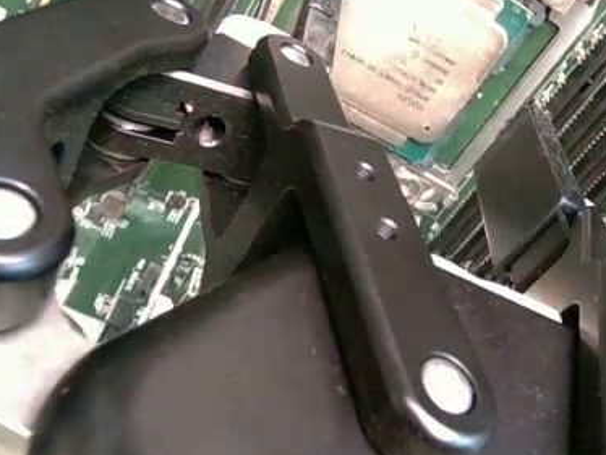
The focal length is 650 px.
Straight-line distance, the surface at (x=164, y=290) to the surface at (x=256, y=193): 137mm.
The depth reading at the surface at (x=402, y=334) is 68mm.
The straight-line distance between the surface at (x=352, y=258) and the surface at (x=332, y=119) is 34mm.
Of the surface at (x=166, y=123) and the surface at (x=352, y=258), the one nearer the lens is the surface at (x=352, y=258).
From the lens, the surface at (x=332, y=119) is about 102mm away.
